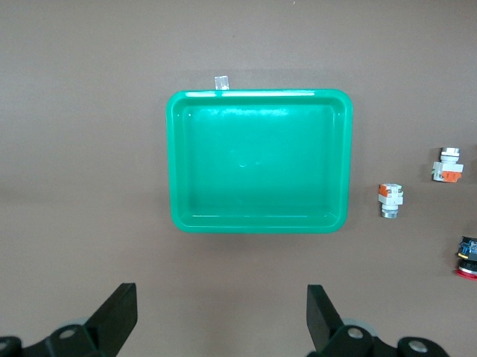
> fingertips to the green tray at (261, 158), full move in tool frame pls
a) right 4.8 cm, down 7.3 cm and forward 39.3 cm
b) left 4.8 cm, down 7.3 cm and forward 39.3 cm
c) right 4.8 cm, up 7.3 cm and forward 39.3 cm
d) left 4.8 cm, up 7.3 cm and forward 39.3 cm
c) right 4.8 cm, up 7.3 cm and forward 39.3 cm
